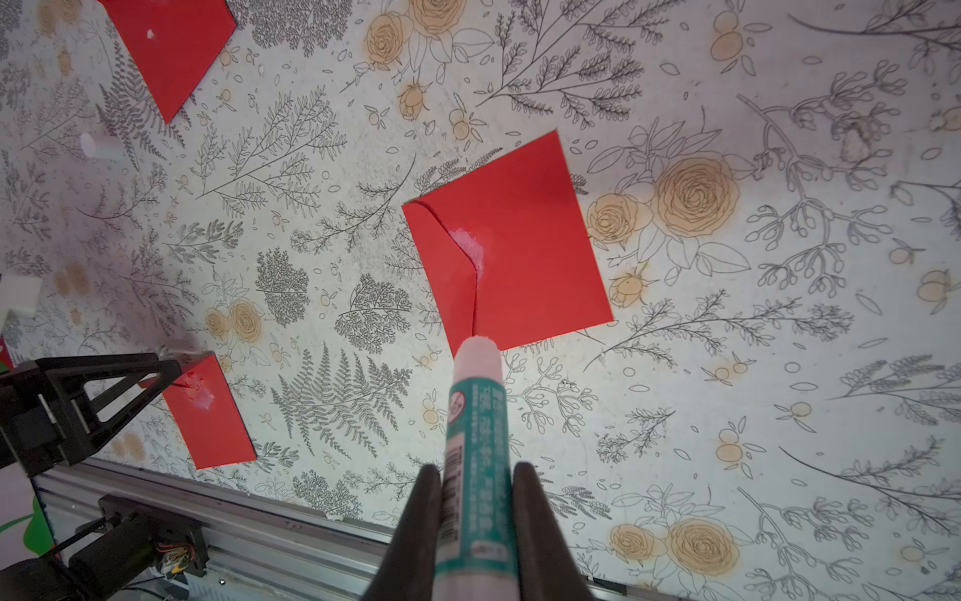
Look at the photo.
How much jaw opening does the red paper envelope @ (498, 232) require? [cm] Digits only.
10.3

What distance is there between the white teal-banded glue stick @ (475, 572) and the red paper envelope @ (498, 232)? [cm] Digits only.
16.5

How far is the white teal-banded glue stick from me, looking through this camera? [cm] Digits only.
6.3

